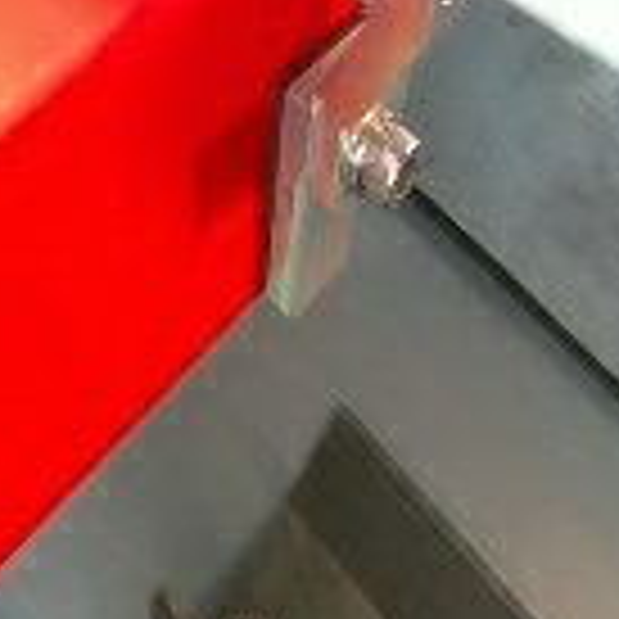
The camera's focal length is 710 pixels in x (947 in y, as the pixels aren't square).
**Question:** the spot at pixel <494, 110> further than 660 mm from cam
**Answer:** no

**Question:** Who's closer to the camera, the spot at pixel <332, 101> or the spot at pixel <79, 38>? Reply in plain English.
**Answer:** The spot at pixel <79, 38> is closer to the camera.

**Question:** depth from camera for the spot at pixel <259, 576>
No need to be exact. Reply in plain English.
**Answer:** 289 mm, roughly.

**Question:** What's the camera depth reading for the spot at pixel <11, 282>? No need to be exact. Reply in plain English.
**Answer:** Maybe 93 mm.

